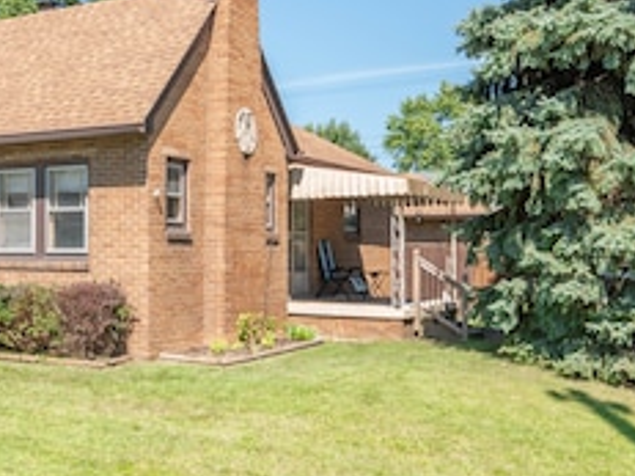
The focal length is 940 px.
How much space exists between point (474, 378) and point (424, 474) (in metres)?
4.79

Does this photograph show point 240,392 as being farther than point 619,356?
No

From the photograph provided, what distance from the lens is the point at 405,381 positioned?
480 inches

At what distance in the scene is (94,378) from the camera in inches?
464

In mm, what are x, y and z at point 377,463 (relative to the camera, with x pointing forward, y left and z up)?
(8188, -433, -1836)

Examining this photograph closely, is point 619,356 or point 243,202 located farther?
point 243,202

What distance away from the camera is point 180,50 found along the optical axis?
1467cm

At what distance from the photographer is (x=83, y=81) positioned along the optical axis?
49.0 feet

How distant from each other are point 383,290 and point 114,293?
12.2 meters

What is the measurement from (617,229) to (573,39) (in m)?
2.51

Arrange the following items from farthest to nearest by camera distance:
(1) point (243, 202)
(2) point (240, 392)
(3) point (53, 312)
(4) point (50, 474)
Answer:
(1) point (243, 202) > (3) point (53, 312) > (2) point (240, 392) > (4) point (50, 474)

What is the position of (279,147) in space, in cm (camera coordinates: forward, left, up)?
(1814, 79, 173)

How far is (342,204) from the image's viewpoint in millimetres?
25406

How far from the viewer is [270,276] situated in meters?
17.4

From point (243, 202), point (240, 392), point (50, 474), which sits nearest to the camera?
point (50, 474)

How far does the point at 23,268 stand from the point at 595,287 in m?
8.24

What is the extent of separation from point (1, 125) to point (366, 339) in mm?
7577

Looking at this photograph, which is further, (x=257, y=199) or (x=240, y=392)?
(x=257, y=199)

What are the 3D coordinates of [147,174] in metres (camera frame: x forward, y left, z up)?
(13.78, 2.54, 0.93)

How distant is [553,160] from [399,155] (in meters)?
59.5

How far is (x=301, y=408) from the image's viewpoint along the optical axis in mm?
10255

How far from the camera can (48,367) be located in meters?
12.6

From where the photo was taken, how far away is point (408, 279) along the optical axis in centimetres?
2282
